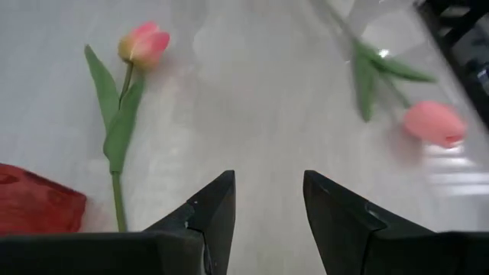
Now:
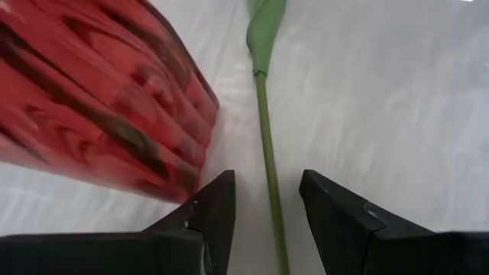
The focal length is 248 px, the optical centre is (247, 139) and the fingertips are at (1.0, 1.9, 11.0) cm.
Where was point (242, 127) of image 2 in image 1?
[105, 208]
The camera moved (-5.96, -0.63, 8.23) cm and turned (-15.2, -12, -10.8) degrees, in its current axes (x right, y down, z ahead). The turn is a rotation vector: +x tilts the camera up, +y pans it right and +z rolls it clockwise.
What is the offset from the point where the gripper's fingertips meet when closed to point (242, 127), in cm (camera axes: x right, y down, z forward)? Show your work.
Match in image 1: (105, 208)
Lens distortion: small
Corrected for the turn = (105, 208) rotated by (15.2, 12, 10.8) degrees = (167, 118)
Shift in x = 167 - 242 = -75 px
Pixels from centre = 167 - 247 = -80 px
Depth = (focal length * move right - pixels from centre * move ahead) / shift = (248 * (-5.96) - (-80) * 8.23) / (-75) = (-1478.08 - (-658.4)) / (-75) = -819.68 / (-75) = 10.9 cm
Right of the camera = (x - centre x) * depth / focal length = (242 - 247) * 10.9 / 248 = -0.2 cm
Down from the camera = (y - centre y) * depth / focal length = (127 - 139) * 10.9 / 248 = -0.5 cm
From the fingertips = (right, down, depth) - fingertips = (-0.2, -0.5, 10.9) - (1.0, 1.9, 11.0) = (-1.2, -2.4, -0.1) cm
Would closing now pinch that exact spot? no
